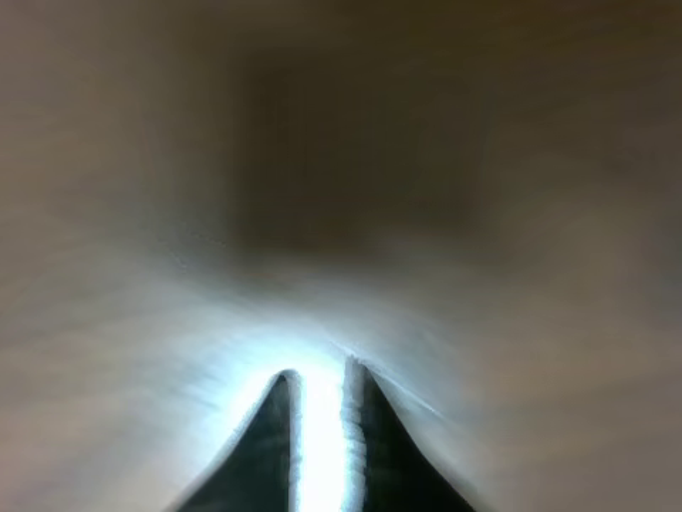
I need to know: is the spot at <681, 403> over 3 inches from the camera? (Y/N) Y
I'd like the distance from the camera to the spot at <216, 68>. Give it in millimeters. about 133 millimeters
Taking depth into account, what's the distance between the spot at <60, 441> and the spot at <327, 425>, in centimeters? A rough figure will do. about 9 centimeters
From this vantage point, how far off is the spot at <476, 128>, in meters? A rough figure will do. about 0.14 meters
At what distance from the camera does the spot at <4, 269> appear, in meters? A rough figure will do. about 0.14 meters
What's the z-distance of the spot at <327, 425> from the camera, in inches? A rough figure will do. about 6 inches
